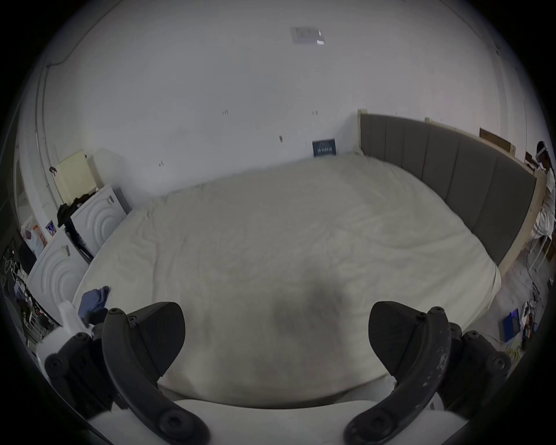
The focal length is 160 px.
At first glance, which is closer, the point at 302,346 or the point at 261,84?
the point at 302,346

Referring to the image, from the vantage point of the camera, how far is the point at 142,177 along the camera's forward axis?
1.099 metres

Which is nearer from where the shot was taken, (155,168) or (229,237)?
(229,237)

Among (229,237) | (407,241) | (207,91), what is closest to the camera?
(407,241)

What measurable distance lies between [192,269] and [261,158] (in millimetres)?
937

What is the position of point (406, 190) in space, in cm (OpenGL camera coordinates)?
(52.5, 13.4, -53.0)

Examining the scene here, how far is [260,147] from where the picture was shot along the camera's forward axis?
1.096 meters

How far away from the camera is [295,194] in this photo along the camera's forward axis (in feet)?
2.275

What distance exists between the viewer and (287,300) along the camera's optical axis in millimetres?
339

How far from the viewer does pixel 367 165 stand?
801mm

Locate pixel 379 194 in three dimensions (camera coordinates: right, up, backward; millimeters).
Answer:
(399, 112, -562)

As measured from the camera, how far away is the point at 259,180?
0.910 metres

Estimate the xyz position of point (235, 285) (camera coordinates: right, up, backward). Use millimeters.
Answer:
(-109, -159, -391)

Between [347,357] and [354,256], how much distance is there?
244 mm

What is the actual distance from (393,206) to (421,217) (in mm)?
112

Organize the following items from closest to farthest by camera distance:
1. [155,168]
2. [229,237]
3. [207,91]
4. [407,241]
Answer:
[407,241] → [229,237] → [207,91] → [155,168]

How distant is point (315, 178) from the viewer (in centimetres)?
79.1

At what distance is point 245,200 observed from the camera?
2.417 ft

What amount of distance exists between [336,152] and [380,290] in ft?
3.653

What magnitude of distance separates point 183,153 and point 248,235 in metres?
0.989

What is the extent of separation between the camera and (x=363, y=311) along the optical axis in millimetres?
279

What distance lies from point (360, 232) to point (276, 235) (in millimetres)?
254

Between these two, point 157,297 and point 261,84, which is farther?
point 261,84
